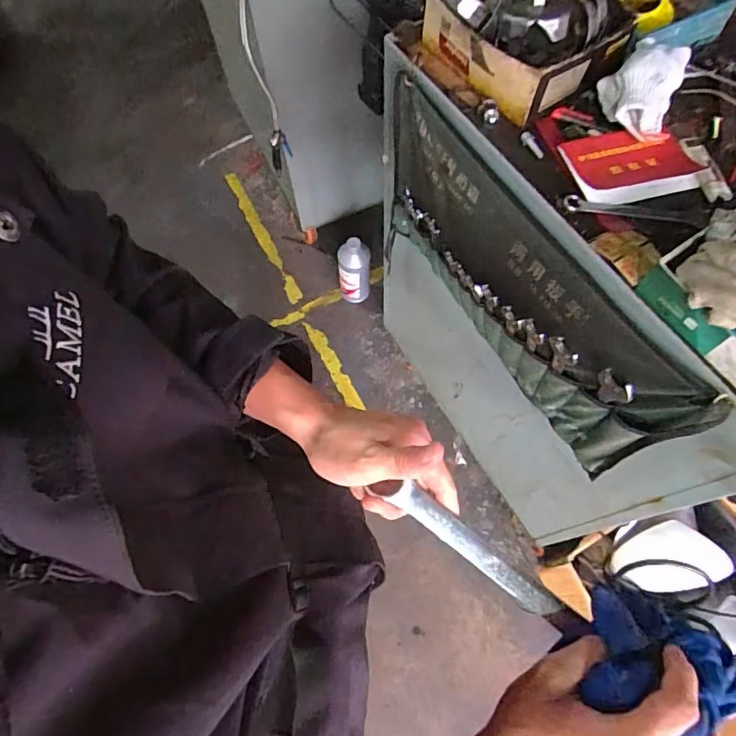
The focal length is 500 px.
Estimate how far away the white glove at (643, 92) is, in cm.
59.1
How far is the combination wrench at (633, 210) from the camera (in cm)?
56.2
